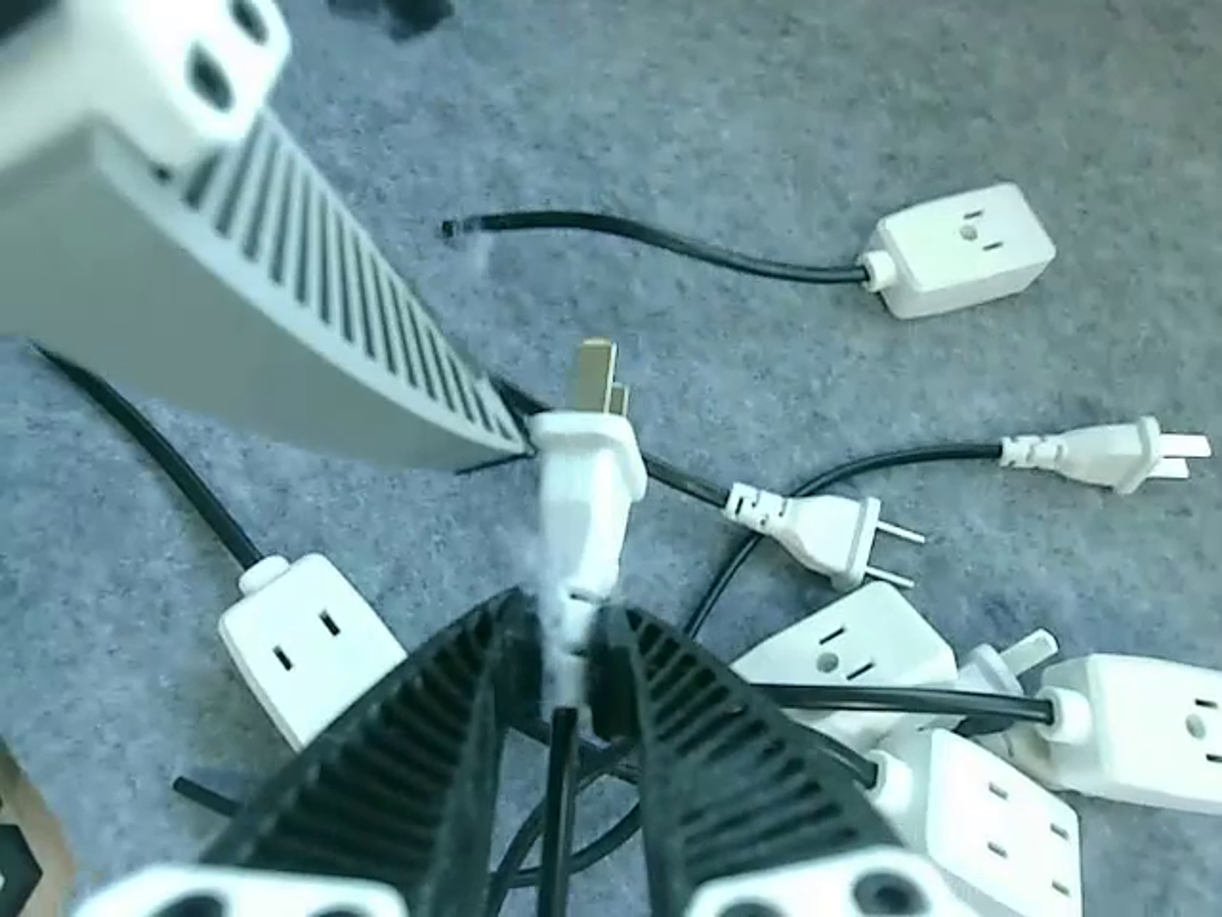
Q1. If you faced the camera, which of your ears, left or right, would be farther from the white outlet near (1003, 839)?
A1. right

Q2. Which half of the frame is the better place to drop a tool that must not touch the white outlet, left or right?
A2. left

